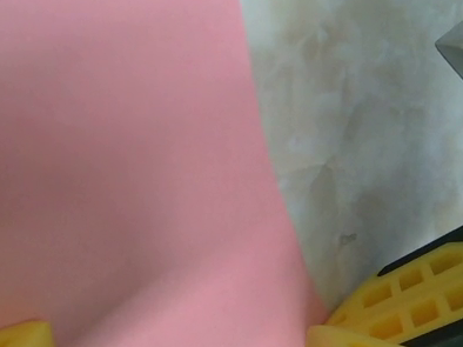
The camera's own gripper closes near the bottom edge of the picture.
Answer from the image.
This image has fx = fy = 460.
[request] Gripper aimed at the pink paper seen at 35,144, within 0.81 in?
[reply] no
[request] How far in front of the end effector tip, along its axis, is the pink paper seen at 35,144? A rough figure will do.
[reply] Still 2 cm.
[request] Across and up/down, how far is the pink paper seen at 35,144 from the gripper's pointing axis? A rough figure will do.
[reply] It's 3 cm to the left and 4 cm up.
